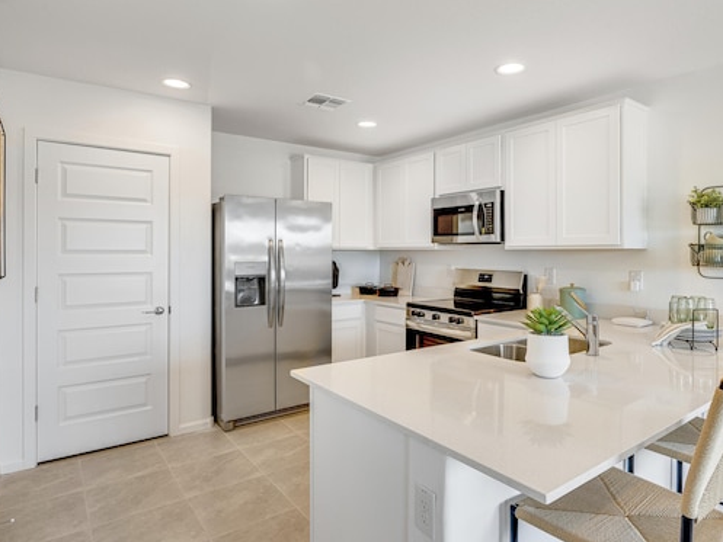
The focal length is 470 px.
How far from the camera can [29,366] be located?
9.97 feet

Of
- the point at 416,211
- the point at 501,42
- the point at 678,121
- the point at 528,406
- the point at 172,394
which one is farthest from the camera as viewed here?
the point at 416,211

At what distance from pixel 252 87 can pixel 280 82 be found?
0.23 metres

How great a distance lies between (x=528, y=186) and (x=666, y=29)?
1328mm

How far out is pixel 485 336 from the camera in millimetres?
3379

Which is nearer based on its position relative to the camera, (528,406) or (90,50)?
(528,406)

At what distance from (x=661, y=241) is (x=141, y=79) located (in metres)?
3.43

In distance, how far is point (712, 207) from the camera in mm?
2533

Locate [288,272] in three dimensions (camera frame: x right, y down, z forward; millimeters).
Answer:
(-585, 12, 3866)

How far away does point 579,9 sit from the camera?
201 cm

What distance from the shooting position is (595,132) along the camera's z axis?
2.92 meters

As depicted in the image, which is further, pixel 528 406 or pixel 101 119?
pixel 101 119

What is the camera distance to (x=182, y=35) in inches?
94.7

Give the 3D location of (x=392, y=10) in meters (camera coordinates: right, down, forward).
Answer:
(0.14, -1.17, 2.10)

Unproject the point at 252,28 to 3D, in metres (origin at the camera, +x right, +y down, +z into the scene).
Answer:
(-0.52, -1.18, 2.30)

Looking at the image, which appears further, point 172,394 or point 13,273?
point 172,394

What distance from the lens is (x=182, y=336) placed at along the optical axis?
3507 millimetres

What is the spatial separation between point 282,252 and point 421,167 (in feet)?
4.97

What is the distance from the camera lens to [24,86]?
2961mm

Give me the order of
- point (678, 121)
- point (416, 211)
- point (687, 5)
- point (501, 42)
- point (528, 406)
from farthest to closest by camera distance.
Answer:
point (416, 211) → point (678, 121) → point (501, 42) → point (687, 5) → point (528, 406)

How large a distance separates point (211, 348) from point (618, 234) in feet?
9.90

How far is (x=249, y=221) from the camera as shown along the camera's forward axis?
365 centimetres

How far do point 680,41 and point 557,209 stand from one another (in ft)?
3.85
